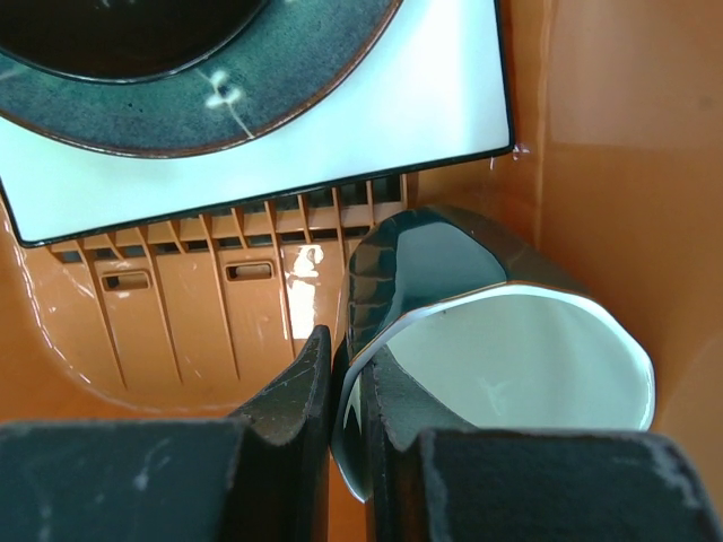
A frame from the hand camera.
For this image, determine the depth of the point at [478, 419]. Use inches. about 6.3 inches
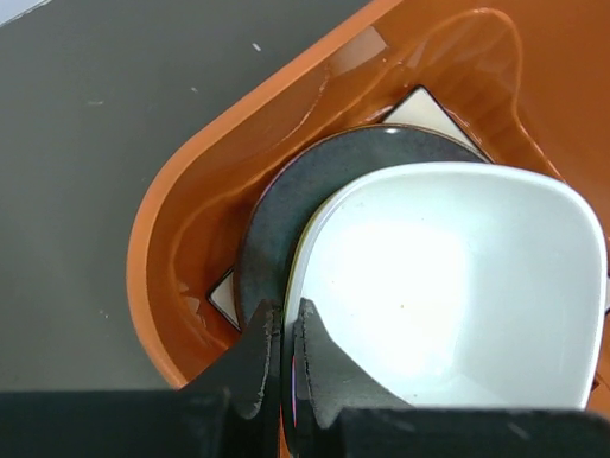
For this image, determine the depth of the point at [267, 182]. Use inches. about 12.3 inches
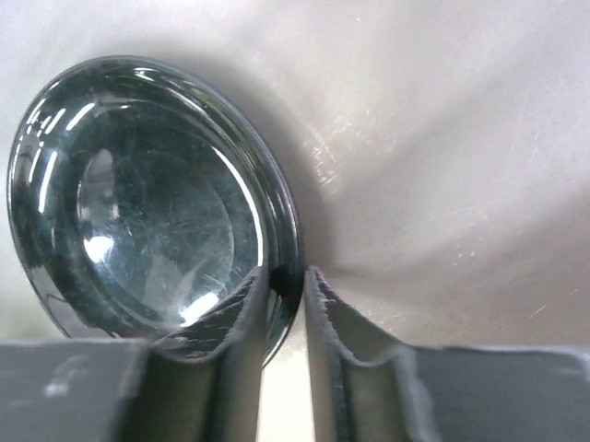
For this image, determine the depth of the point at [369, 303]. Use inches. about 5.7 inches
